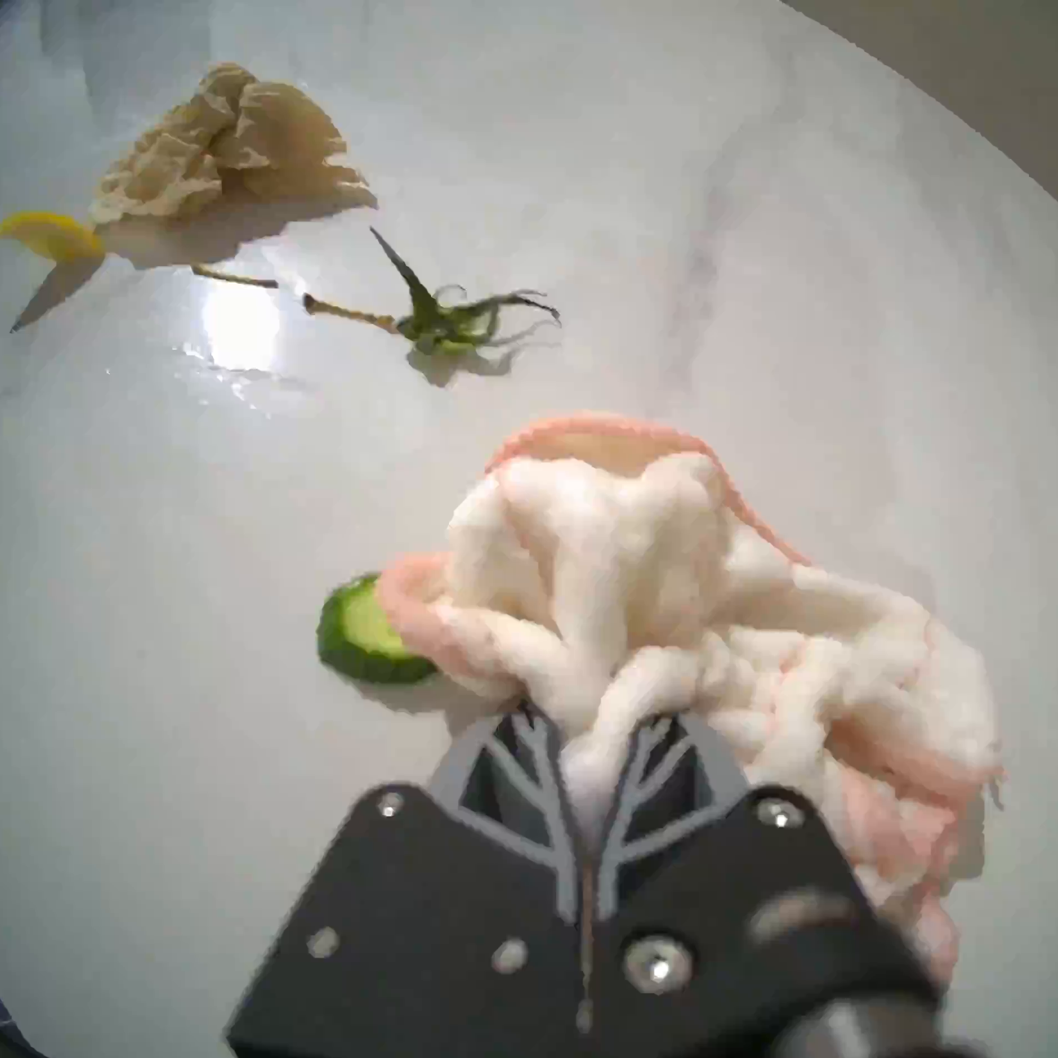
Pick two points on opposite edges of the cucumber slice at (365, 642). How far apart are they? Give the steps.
True size ~ 2.3 cm
Endpoints: (334, 590), (391, 685)
Size in the image = sqrt((391 - 334)**2 + (685 - 590)**2) = 111 px
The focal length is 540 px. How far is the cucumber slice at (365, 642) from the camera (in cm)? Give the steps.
Depth = focal length * true size / size in the image = 540 * 2.3 / 111 = 11.2 cm
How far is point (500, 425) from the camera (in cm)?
14.8
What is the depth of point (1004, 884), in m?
0.12
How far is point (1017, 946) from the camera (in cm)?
11.6
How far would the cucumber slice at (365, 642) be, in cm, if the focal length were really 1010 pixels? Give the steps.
Depth = focal length * true size / size in the image = 1010 * 2.3 / 111 = 20.9 cm
